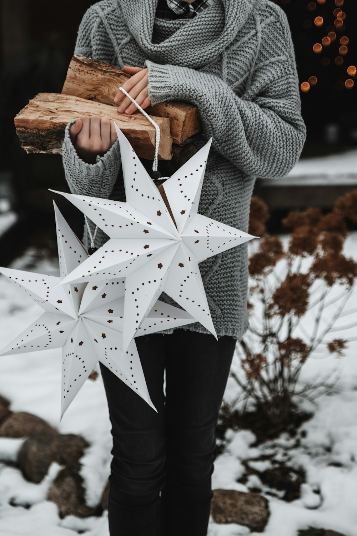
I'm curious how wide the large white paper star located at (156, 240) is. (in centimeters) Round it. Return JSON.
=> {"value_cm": 39}
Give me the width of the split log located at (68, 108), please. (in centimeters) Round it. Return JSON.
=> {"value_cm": 11}
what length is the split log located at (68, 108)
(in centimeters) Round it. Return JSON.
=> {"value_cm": 29}
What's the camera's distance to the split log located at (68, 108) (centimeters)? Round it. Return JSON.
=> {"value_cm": 143}
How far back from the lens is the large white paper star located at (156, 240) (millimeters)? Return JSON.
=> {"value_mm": 1329}
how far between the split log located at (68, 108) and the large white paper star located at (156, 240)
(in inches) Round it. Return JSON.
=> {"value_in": 13}
